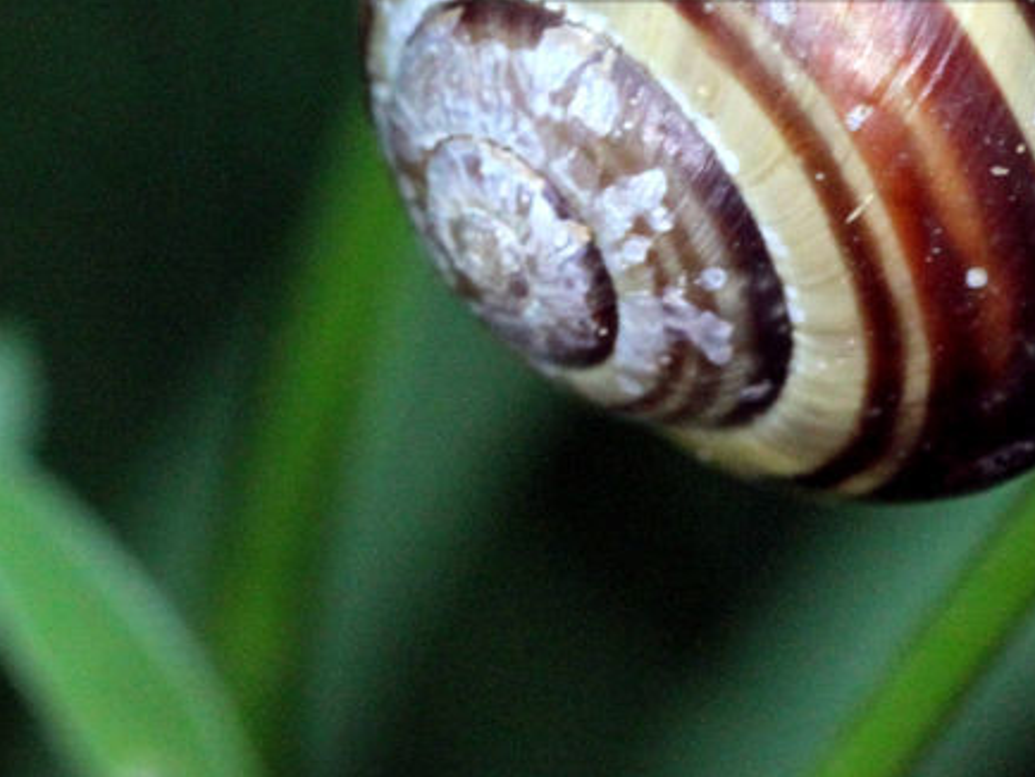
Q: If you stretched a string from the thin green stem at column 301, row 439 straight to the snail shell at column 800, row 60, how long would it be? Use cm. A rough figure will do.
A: ~3 cm
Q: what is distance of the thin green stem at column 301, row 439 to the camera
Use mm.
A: Roughly 102 mm.
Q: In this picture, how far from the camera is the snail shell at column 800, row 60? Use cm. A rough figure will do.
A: Estimated at 7 cm.
